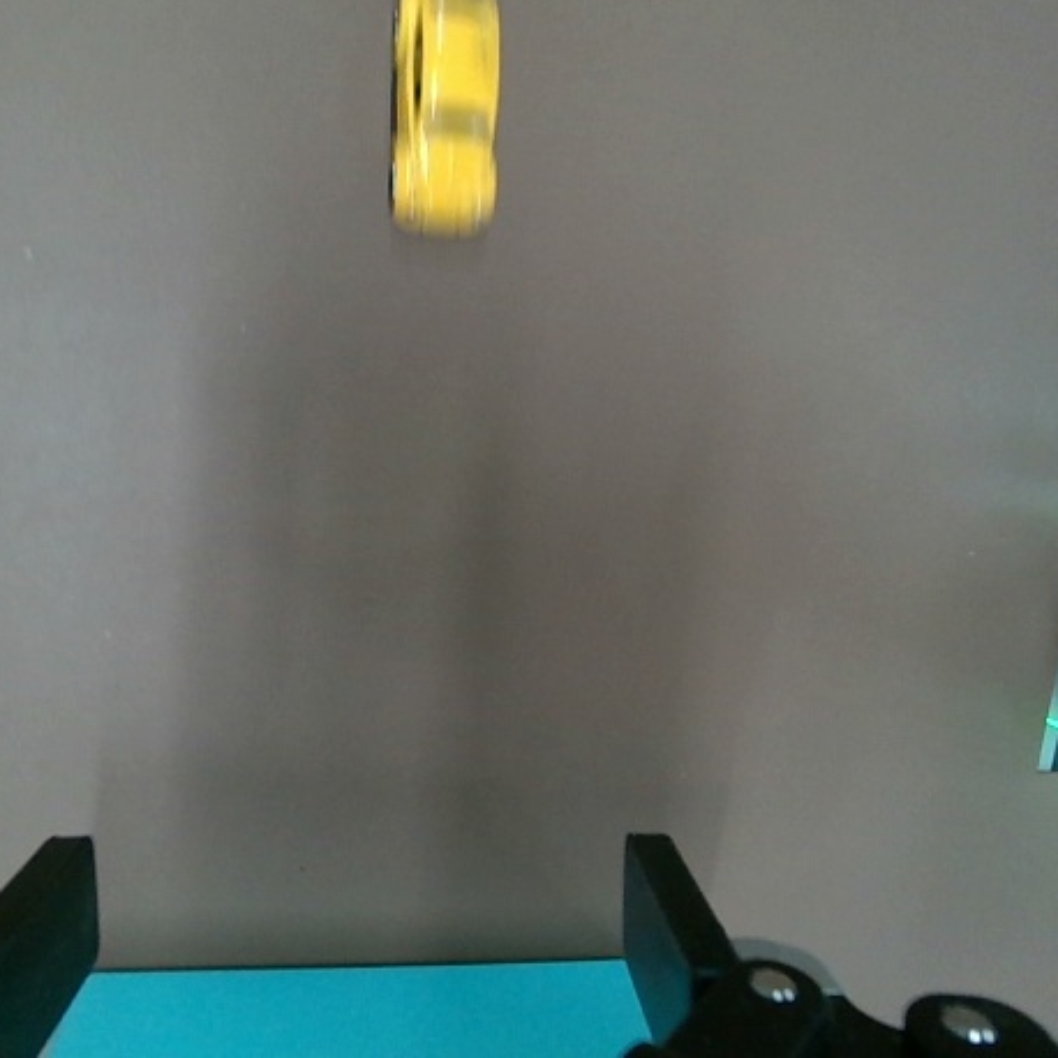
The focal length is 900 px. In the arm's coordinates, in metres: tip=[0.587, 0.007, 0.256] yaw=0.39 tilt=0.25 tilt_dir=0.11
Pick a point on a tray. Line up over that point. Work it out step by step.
Tray: pixel (352, 1010)
Where the gripper would land: (264, 565)
Offset right in the picture ≈ 0.027 m
Offset up in the picture ≈ -0.207 m
Picture right, in the arm's axes = (cos(yaw), sin(yaw)) = (cos(0.39), sin(0.39)) = (0.925, 0.380)
Picture up, in the arm's axes = (-sin(yaw), cos(yaw)) = (-0.380, 0.925)
Move = offset right × picture right + offset up × picture up = 0.027 × (0.925, 0.380) + (-0.207) × (-0.380, 0.925) = (0.104, -0.181) m
New position = tip + move = (0.587, 0.007) + (0.104, -0.181) = (0.691, -0.174) m
Distance to move = √(0.104² + (-0.181)²) = 0.209 m
Lined up before moving (within 0.02 m)? 0.209 ≥ 0.02, so no
